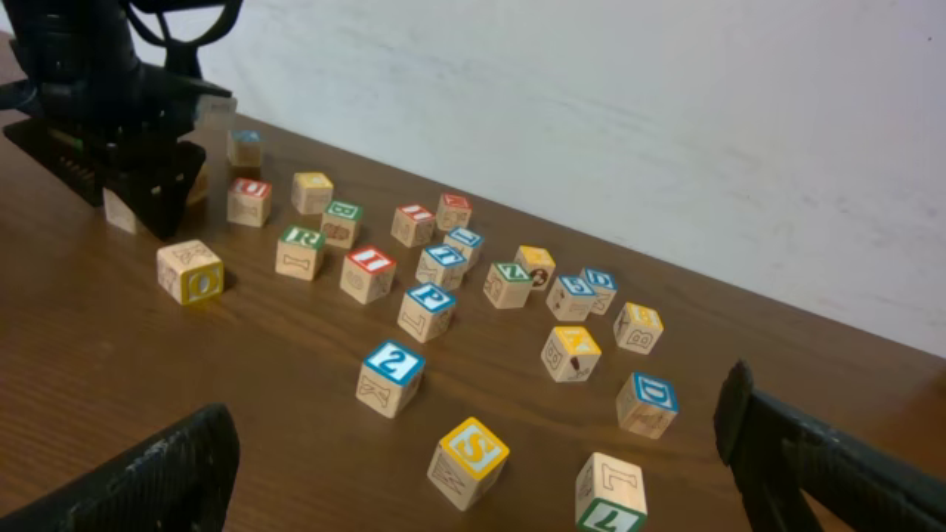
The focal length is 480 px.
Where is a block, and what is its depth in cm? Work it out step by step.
Position in the image: (470, 452)
Opposite edges: (439, 489), (495, 434)
Apparent size = √((495 - 439)² + (489 - 434)²) = 78 px
Physical size ≈ 4.2 cm
Distance from the camera = focal length · physical size / apparent size = 480 · 4.2 / 78 = 25.8 cm
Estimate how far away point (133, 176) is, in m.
0.313
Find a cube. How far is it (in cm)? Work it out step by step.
Position in the image: (188, 263)
Opposite edges: (158, 280), (222, 264)
Apparent size = √((222 - 158)² + (280 - 264)²) = 66 px
Physical size ≈ 4.3 cm
Distance from the camera = focal length · physical size / apparent size = 480 · 4.3 / 66 = 31.3 cm
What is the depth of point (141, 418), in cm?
25.0
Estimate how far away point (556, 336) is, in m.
0.365
